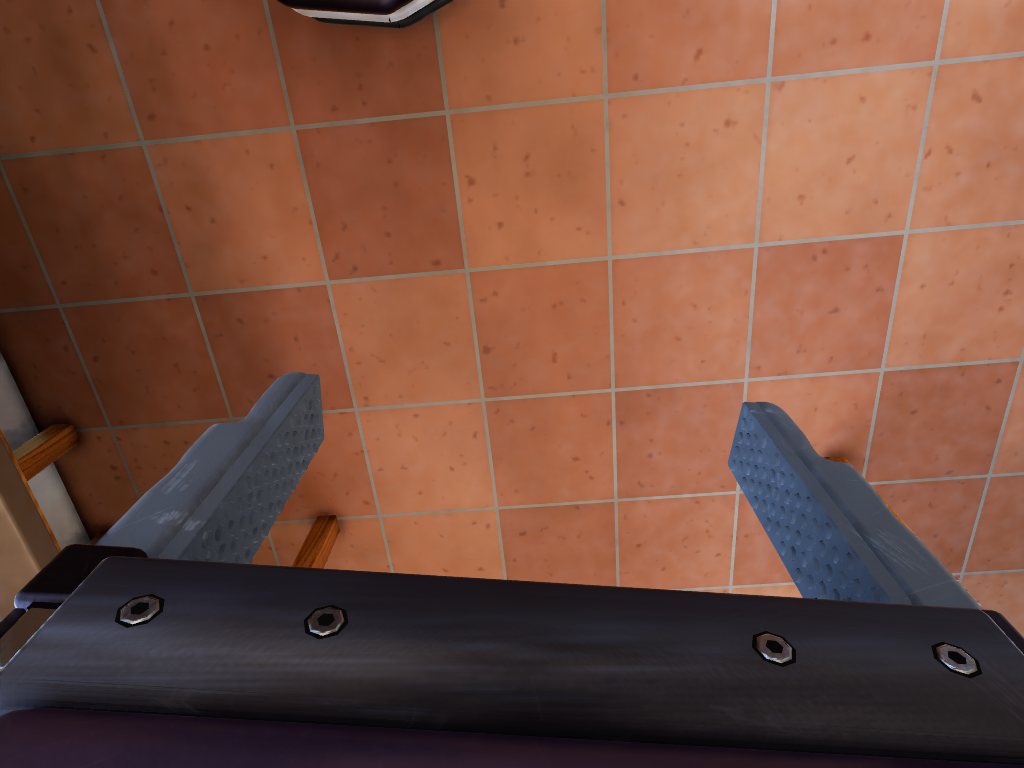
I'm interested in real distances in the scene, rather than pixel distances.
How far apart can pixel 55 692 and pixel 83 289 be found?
1.48 metres

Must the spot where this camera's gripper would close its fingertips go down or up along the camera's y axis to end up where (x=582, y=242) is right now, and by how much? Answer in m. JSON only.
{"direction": "up", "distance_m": 0.289}

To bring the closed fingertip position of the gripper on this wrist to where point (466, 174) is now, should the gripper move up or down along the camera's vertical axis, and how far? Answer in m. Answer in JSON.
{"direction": "up", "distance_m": 0.406}

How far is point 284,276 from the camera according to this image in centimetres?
123.2

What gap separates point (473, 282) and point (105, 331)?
2.607 feet

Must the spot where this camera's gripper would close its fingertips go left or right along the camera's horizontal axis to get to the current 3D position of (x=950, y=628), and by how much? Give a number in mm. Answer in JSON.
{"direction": "right", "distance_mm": 48}

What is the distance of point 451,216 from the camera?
1.18 metres

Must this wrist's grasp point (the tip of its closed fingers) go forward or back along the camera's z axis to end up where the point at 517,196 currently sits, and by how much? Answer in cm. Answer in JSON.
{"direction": "forward", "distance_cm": 99.6}

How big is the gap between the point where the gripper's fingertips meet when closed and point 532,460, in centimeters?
125.3

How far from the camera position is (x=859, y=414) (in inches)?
52.78

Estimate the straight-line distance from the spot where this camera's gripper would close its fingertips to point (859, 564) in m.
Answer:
0.08

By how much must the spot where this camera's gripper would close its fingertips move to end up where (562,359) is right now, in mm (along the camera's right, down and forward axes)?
(104, -62, 1134)

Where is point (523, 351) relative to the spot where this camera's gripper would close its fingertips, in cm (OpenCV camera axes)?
(2.0, -7.9, 112.8)

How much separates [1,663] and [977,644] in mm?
115

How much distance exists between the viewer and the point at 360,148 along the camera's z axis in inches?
44.41

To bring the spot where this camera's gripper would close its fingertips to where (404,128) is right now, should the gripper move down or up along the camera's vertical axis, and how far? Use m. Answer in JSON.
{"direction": "up", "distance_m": 0.479}

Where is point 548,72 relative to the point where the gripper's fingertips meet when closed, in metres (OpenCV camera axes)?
(0.060, -0.560, 0.907)

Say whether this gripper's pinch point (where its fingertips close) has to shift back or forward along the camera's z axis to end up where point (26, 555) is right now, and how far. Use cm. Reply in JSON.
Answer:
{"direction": "forward", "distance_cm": 40.8}

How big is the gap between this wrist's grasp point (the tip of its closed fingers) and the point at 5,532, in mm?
630

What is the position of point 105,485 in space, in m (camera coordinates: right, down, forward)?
(-0.976, 0.244, 1.454)
